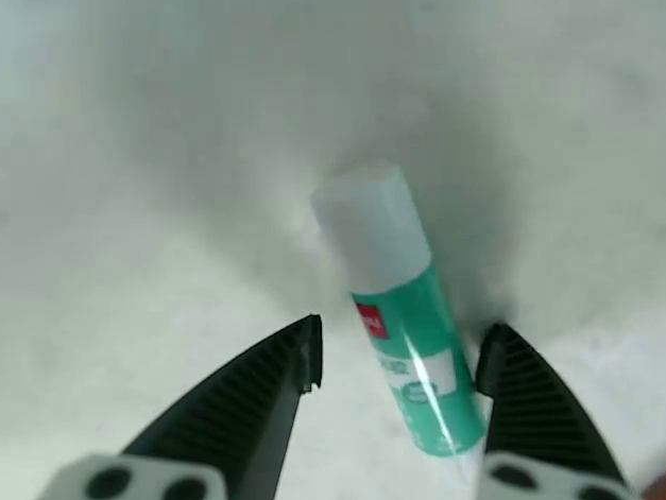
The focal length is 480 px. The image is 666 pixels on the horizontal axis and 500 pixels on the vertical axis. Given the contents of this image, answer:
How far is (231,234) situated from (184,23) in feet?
0.168

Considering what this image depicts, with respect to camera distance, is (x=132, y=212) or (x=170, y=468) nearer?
(x=170, y=468)

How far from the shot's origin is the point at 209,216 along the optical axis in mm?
128

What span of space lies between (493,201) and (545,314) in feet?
0.127

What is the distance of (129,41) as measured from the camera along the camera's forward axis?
10.9cm

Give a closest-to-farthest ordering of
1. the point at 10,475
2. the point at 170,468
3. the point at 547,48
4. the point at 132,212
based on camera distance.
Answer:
the point at 170,468 → the point at 547,48 → the point at 132,212 → the point at 10,475

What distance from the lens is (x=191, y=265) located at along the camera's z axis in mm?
136

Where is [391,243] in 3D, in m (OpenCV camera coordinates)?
(0.014, -0.002, 0.115)

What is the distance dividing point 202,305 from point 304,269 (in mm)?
35

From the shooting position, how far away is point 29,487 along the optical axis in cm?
18.6

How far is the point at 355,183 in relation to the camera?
0.111m

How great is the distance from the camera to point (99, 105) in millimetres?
116

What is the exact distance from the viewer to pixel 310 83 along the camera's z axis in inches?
4.27

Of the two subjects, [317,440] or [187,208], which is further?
[317,440]

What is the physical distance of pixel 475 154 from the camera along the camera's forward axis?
0.111m

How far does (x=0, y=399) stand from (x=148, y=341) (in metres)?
0.061

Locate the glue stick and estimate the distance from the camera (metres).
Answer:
[402, 311], 0.122 metres

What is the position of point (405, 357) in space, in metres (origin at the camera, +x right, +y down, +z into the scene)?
(0.019, 0.029, 0.128)
